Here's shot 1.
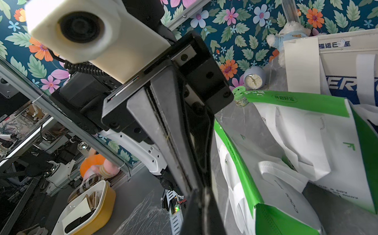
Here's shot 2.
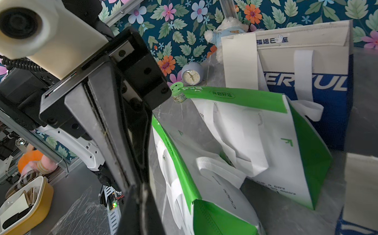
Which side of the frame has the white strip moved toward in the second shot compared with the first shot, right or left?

Left

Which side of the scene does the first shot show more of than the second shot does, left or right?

Left

